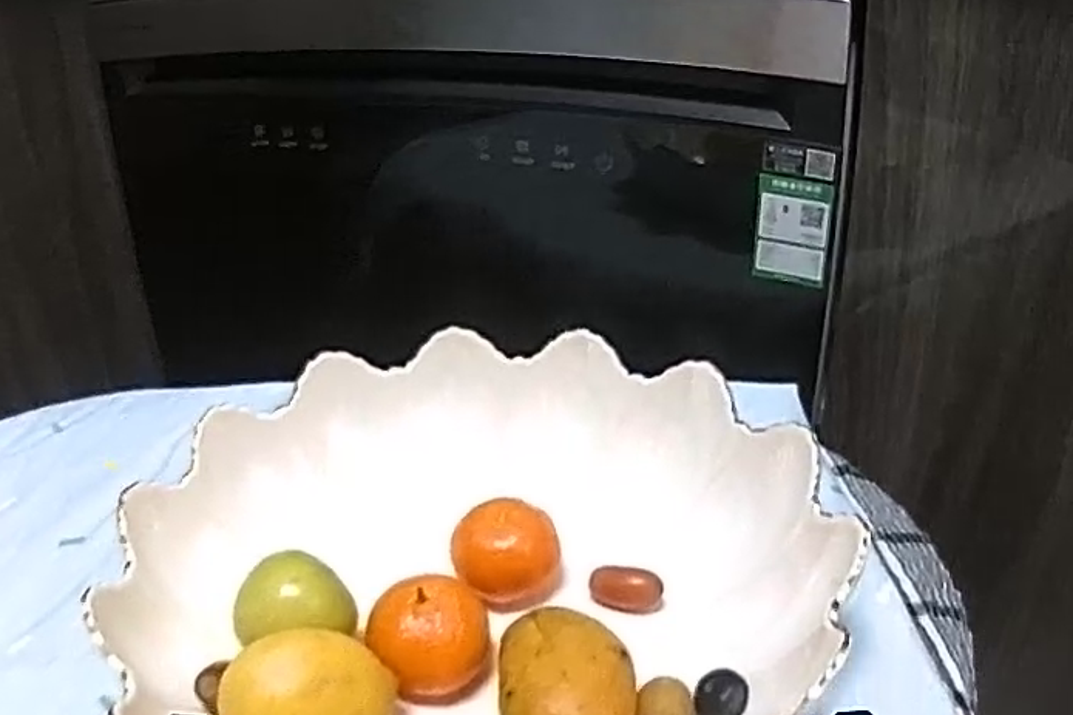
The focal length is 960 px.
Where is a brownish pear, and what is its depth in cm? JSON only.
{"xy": [570, 698], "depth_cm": 30.7}
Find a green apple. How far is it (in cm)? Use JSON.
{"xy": [292, 598], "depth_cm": 34.2}
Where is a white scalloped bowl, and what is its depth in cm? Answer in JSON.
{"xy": [660, 428], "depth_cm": 42.3}
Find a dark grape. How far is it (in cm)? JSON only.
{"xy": [721, 698], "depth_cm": 32.4}
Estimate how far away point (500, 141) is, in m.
0.581
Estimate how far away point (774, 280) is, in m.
0.552
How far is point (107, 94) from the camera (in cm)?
70.1
